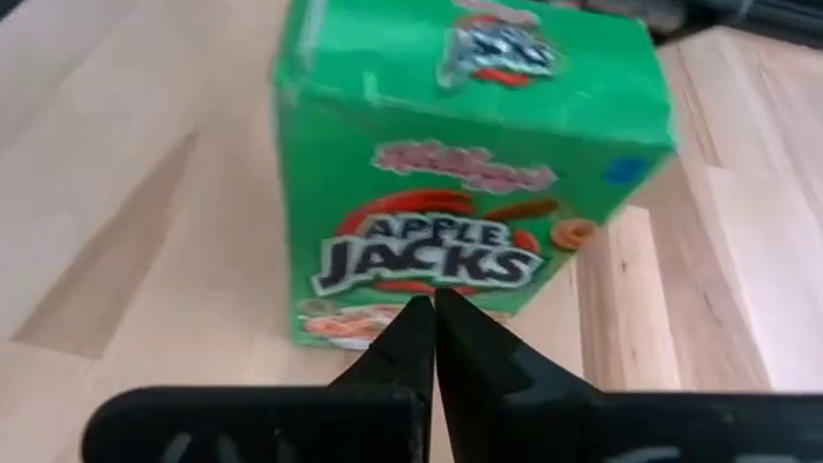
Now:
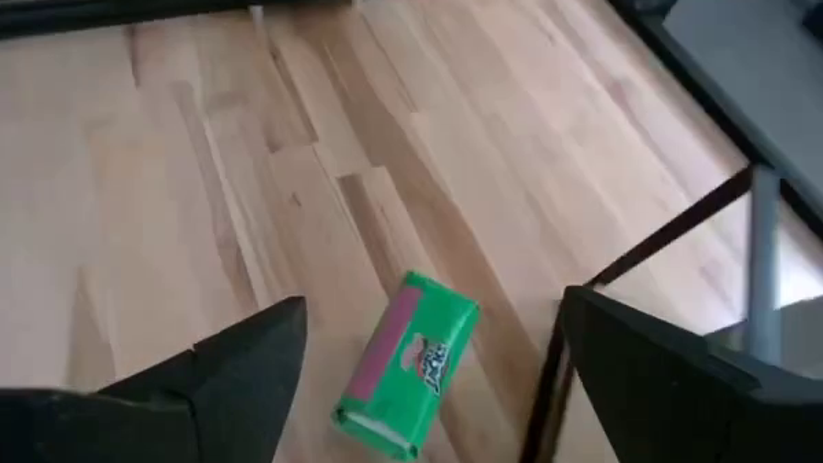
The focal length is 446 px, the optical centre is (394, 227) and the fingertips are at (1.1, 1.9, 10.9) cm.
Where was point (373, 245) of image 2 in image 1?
[595, 313]
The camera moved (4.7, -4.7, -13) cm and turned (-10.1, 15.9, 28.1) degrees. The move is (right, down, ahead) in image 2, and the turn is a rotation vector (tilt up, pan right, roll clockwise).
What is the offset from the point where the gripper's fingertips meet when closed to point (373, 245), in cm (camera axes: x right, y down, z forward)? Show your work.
Match in image 1: (595, 313)
Lens distortion: small
With the camera's turn undone = (595, 313) rotated by (10.1, -15.9, -28.1) degrees = (460, 165)
Parallax in x = 460 - 373 = 87 px
Pixels from centre = 460 - 394 = 66 px
Depth = (focal length · move right - pixels from centre · move ahead) / parallax = (446 · 4.7 - 66 · (-13)) / 87 = (2096.2 - (-858)) / 87 = 2954.2 / 87 = 34.0 cm
Right of the camera = (x - centre x) · depth / focal length = (373 - 394) · 34.0 / 446 = -1.6 cm
Down from the camera = (y - centre y) · depth / focal length = (245 - 227) · 34.0 / 446 = 1.4 cm
From the fingertips = (right, down, depth) - fingertips = (-1.6, 1.4, 34.0) - (1.1, 1.9, 10.9) = (-2.7, -0.5, 23.1) cm
Would closing now pinch that exact spot? no
